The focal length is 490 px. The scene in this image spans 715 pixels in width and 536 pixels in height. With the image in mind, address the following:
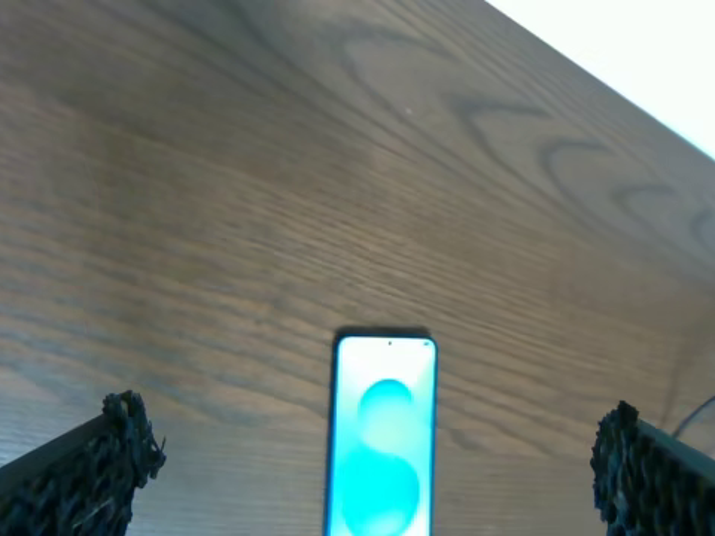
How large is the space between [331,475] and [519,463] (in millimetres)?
162

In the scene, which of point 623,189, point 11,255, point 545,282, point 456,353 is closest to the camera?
point 11,255

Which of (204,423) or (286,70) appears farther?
(286,70)

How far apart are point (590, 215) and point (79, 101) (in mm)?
398

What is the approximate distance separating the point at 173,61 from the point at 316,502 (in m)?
0.267

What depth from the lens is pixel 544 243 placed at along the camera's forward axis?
1.310 feet

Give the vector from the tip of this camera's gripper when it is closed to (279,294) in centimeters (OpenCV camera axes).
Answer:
(-4.8, -1.8, 19.4)

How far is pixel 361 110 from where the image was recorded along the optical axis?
0.325 meters

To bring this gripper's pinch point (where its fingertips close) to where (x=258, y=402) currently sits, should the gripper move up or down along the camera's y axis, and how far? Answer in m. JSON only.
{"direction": "down", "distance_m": 0.043}

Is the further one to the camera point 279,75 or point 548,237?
point 548,237

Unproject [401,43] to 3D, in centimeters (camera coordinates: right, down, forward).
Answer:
(3.2, -16.1, 34.5)

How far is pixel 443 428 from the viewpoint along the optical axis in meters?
0.336

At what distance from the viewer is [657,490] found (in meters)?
0.076

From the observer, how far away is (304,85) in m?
0.307

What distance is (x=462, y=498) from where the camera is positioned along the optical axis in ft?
1.113

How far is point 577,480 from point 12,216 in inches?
17.03

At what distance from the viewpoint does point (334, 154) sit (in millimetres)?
313

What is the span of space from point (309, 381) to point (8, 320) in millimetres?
155

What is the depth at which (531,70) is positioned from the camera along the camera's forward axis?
406 millimetres

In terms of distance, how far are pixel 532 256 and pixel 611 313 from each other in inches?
4.38

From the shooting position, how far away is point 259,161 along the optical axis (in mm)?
290

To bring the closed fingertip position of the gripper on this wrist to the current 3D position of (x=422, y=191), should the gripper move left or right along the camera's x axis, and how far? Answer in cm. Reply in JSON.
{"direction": "right", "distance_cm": 4.4}

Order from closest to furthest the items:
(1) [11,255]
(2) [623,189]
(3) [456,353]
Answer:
(1) [11,255] < (3) [456,353] < (2) [623,189]

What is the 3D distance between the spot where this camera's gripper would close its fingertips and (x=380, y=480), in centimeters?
22.8

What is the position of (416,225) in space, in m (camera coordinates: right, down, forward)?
(0.042, -0.030, 0.339)

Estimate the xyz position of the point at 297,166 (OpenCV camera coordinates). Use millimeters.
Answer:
(-37, -63, 300)

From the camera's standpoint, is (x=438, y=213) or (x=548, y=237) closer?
(x=438, y=213)
